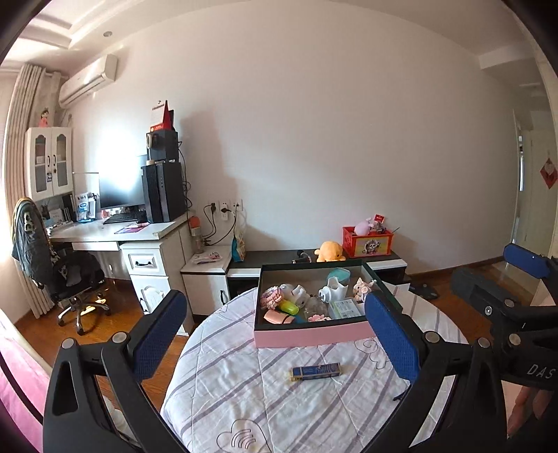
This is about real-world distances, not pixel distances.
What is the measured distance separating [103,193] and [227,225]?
1.111m

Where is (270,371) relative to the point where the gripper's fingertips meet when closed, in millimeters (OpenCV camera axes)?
(-5, 196, 164)

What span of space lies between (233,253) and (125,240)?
710 mm

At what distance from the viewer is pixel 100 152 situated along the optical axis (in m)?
1.395

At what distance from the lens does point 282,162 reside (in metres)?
1.450

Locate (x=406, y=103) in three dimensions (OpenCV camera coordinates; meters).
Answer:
(1.101, -1.046, 1.305)

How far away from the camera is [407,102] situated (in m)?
1.302

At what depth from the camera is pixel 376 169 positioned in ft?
4.781

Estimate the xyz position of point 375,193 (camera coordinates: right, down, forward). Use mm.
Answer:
(779, -277, 1501)

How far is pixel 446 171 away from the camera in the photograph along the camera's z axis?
143.9cm

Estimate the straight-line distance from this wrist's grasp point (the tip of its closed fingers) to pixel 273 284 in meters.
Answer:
0.441

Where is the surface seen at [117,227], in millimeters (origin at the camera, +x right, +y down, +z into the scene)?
(-1081, -11, 1192)

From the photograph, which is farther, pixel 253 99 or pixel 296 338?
pixel 253 99

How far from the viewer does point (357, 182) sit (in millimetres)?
1482

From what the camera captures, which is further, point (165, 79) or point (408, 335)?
point (165, 79)

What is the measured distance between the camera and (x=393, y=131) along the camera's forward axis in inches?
54.15

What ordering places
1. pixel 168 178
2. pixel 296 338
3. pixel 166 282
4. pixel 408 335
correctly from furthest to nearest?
pixel 168 178 → pixel 166 282 → pixel 296 338 → pixel 408 335

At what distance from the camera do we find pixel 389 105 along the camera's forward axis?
52.02 inches

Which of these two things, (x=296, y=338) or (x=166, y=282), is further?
(x=166, y=282)

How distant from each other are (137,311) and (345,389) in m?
1.773

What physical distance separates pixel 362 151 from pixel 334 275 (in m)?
1.245

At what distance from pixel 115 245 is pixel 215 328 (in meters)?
1.040

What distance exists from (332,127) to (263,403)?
1579 mm

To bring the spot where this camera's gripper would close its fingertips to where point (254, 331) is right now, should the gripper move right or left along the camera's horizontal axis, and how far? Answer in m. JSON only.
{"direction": "left", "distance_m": 0.033}

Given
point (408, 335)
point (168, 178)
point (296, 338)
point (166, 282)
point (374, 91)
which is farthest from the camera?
point (374, 91)

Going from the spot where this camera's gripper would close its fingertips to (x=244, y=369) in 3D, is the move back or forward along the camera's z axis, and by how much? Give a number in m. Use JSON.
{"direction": "forward", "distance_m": 0.167}

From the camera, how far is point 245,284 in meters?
1.300
